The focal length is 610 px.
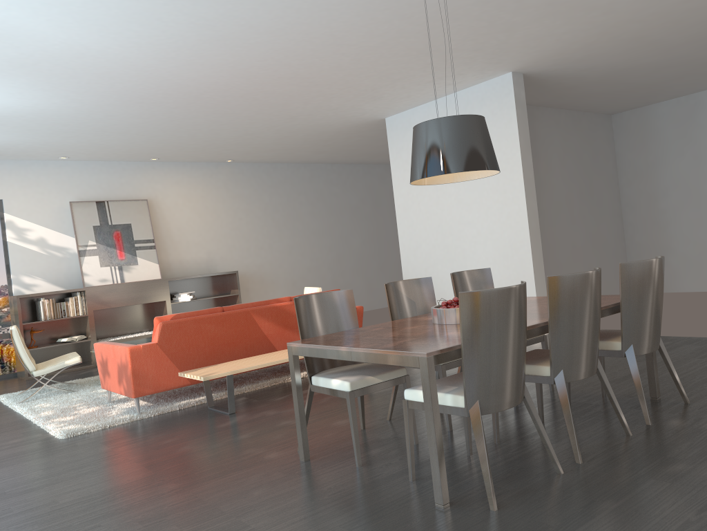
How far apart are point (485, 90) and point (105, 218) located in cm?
607

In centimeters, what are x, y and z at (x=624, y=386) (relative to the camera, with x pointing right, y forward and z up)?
(202, 456, -94)

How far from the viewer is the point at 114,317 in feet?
30.0

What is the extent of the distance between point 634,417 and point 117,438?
145 inches

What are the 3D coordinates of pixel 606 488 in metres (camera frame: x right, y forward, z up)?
(1.16, 2.80, -1.04)

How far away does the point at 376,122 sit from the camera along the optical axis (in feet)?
30.1

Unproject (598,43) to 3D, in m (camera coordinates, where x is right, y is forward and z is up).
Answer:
(2.60, 6.51, 2.30)

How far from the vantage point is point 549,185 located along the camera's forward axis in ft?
30.9

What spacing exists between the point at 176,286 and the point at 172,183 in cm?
178

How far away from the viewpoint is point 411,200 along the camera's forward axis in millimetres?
8725

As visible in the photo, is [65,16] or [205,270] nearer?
[65,16]

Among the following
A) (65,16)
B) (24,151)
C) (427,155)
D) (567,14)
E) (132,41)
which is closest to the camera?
(427,155)

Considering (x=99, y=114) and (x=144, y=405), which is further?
(x=99, y=114)

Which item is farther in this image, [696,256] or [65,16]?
[696,256]

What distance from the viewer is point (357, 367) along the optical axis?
3.89 metres

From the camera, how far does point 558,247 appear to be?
9.45 meters

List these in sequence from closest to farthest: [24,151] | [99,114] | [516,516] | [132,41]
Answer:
[516,516]
[132,41]
[99,114]
[24,151]

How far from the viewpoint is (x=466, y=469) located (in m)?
3.23

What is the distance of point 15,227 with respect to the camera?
8.98 meters

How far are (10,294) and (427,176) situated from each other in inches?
301

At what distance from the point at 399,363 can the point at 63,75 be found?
456 cm

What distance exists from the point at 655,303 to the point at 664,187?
24.1 ft

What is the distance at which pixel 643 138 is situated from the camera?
10347 mm
